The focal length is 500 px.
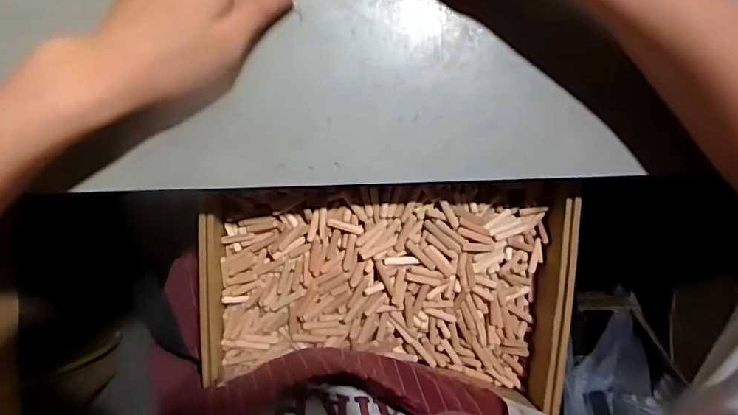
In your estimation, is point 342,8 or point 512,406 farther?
point 512,406

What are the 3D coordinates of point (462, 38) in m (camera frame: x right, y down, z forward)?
(0.062, -0.113, 0.338)

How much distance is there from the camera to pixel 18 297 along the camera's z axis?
31.05 inches

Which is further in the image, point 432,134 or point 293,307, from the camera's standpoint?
point 293,307

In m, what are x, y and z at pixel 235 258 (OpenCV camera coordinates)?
(-0.115, 0.044, 0.426)

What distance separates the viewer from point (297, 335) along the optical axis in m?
0.42

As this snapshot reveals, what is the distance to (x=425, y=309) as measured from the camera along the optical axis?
42.1 centimetres

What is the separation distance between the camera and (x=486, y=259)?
0.42m

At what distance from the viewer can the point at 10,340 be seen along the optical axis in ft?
2.60

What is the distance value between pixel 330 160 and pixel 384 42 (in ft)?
0.28

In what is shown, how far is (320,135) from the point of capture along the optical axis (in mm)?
335

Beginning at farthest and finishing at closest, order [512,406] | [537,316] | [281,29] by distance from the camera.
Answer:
[537,316], [512,406], [281,29]

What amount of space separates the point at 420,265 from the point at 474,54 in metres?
0.16

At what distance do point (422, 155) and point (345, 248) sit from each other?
0.341 ft

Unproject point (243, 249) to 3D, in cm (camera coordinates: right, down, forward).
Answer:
(-10.6, 3.6, 42.3)

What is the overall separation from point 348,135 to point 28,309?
2.519 feet

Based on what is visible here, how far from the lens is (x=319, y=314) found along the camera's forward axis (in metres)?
0.41

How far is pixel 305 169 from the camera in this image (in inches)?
13.29

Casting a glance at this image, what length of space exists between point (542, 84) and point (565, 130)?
0.117 feet

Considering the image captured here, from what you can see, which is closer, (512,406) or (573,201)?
(512,406)

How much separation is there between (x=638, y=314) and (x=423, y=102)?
2.544ft

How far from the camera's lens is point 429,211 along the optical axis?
0.40 metres

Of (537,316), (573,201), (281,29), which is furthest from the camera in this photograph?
(537,316)
